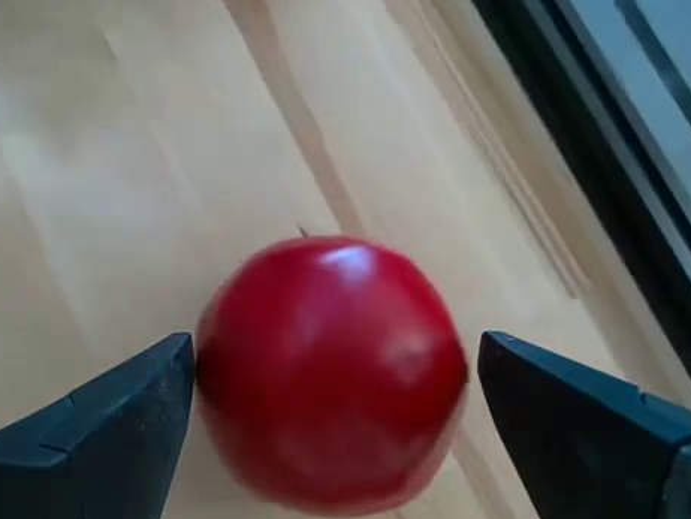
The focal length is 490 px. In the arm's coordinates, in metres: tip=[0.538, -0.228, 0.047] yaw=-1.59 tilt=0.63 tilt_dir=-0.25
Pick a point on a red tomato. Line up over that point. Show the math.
Red tomato: pixel (332, 371)
Going straight down, the gripper lands at: (345, 354)
Offset right in the image ~ -0.005 m
Offset up in the image ~ -0.004 m
Image right, in the arm's axes = (cos(yaw), sin(yaw)) = (cos(-1.59), sin(-1.59)) = (-0.019, -1.000)
Image up, in the arm's axes = (-sin(yaw), cos(yaw)) = (1.000, -0.019)
Move = offset right * image right + offset up * image up = -0.005 * (-0.019, -1.000) + (-0.004) * (1.000, -0.019) = (-0.004, 0.005) m
New position = tip + move = (0.538, -0.228) + (-0.004, 0.005) = (0.534, -0.223) m
Distance to move = sqrt((-0.004)**2 + 0.005**2) = 0.006 m
Lined up already (within 0.02 m)? 0.006 < 0.02, so yes
